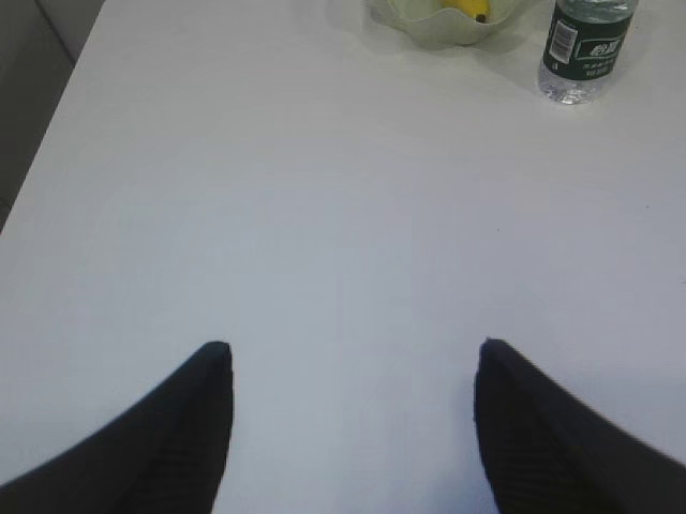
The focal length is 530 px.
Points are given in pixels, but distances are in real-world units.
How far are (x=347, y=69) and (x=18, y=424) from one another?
40.3 centimetres

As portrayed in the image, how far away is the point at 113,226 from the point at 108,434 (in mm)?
379

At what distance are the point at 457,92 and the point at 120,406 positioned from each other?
380 mm

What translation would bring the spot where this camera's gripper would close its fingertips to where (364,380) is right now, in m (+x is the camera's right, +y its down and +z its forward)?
(0.012, 0.059, 0.218)

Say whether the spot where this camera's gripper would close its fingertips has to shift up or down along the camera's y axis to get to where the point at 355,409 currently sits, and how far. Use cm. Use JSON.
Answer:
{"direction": "down", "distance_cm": 7.4}

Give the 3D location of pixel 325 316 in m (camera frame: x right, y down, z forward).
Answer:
(-0.012, 0.053, 0.367)

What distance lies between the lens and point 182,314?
37.6 centimetres

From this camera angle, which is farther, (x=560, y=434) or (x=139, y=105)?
(x=139, y=105)

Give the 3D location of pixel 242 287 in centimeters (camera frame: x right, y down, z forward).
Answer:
(-7.3, 3.5, 38.5)

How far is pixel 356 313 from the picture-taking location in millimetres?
366

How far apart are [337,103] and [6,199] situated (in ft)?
3.569

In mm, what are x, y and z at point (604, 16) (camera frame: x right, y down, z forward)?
(198, -169, 403)

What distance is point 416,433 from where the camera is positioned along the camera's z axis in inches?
12.49

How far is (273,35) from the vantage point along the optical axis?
56.7 centimetres

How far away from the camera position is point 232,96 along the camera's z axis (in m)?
0.512

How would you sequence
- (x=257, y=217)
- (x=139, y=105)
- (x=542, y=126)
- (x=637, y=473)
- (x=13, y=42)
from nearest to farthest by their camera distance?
1. (x=637, y=473)
2. (x=257, y=217)
3. (x=542, y=126)
4. (x=139, y=105)
5. (x=13, y=42)

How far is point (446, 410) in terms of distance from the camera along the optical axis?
32.4cm

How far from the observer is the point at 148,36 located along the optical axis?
58.0 cm

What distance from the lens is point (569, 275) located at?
372 millimetres

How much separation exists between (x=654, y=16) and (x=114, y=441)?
63.4cm

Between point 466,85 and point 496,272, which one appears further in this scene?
point 466,85

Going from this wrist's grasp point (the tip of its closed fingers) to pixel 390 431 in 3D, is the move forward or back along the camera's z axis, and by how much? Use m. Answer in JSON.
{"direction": "forward", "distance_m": 0.199}

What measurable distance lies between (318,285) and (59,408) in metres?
0.186

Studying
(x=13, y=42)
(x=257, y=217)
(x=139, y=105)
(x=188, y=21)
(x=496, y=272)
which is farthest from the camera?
(x=13, y=42)

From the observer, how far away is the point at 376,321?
362mm

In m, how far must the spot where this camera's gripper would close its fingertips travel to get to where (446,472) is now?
0.217

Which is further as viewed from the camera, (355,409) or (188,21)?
(188,21)
